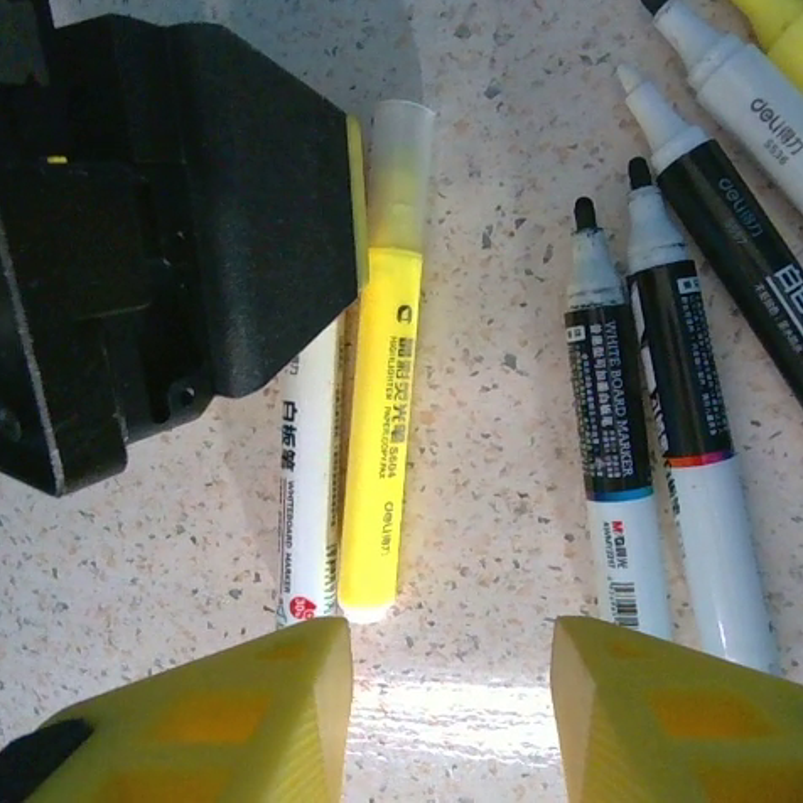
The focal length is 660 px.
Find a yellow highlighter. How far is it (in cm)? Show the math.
Pixel: (398, 149)
Edge pixels: (363, 620), (404, 101)
Size in pixels = sqrt((404 - 363)^2 + (620 - 101)^2) = 521 px
Physical size: about 13.3 cm
Depth = focal length * physical size / size in pixels = 660 * 13.3 / 521 = 16.8 cm
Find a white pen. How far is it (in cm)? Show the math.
Pixel: (601, 338)
Edge pixels: (579, 424), (643, 416)
Size in pixels = sqrt((643 - 579)^2 + (424 - 416)^2) = 64 px
Physical size: about 1.4 cm
Depth = focal length * physical size / size in pixels = 660 * 1.4 / 64 = 14.4 cm
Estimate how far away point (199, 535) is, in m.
0.203
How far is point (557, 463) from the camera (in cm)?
16.8
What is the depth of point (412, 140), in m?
0.164
